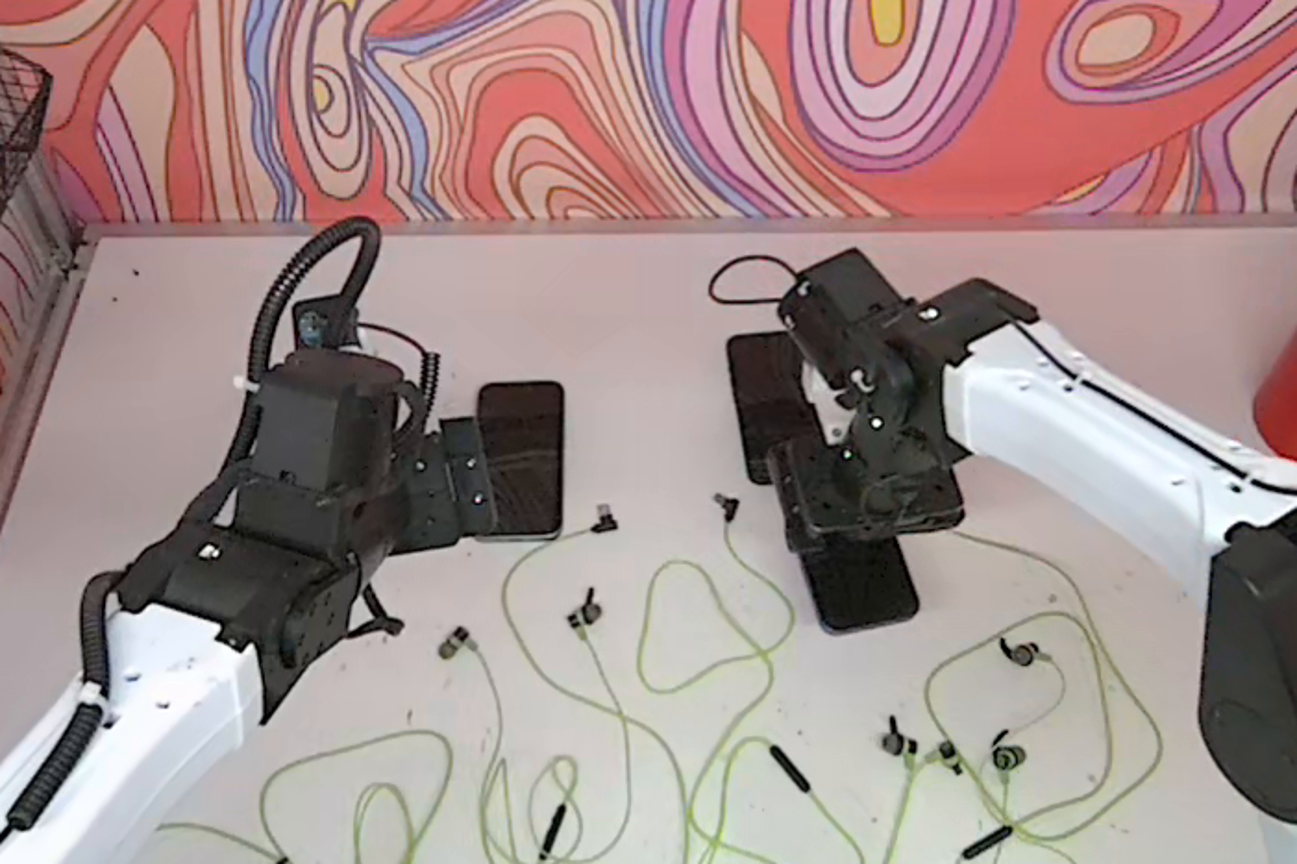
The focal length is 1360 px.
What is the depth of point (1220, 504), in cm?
56.1
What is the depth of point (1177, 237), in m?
1.255
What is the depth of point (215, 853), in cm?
87.7
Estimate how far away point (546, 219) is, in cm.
126.7
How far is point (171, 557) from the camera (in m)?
0.582
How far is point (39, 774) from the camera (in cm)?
47.7
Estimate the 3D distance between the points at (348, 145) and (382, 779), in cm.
56.0
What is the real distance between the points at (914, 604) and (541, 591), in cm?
27.2
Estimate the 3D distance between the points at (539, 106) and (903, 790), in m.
0.632
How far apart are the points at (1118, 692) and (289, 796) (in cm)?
57.1
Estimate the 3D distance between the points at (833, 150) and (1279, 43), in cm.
37.7
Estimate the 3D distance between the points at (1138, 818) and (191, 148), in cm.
92.7
